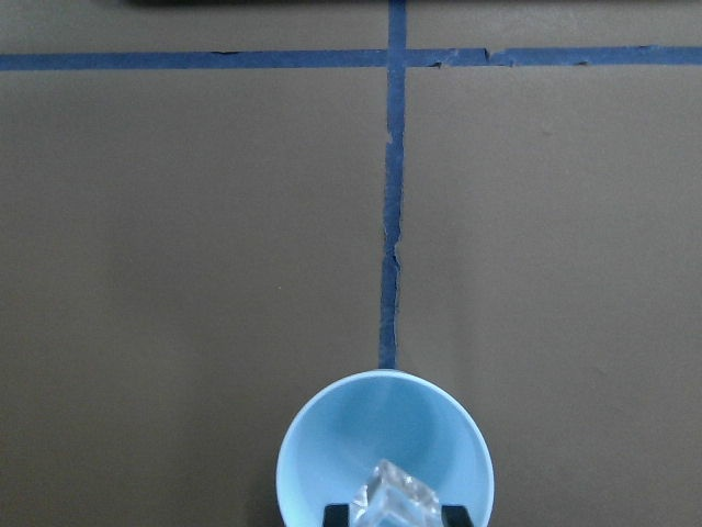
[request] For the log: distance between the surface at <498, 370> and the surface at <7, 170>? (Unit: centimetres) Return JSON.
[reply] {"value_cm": 29.5}
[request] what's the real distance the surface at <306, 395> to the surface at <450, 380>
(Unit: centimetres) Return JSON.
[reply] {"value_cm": 7.5}
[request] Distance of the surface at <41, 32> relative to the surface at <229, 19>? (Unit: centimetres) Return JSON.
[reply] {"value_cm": 11.3}
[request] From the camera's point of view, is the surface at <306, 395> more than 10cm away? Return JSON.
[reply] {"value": true}
